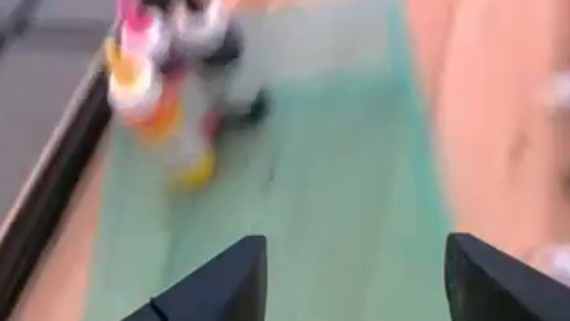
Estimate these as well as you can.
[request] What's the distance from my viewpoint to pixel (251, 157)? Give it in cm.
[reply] 37.6 cm
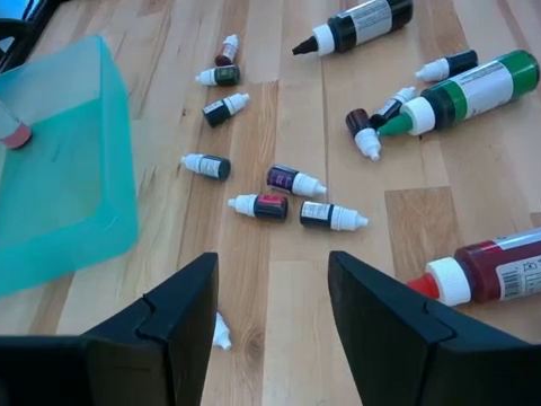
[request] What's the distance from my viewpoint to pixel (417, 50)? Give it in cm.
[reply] 36.3 cm
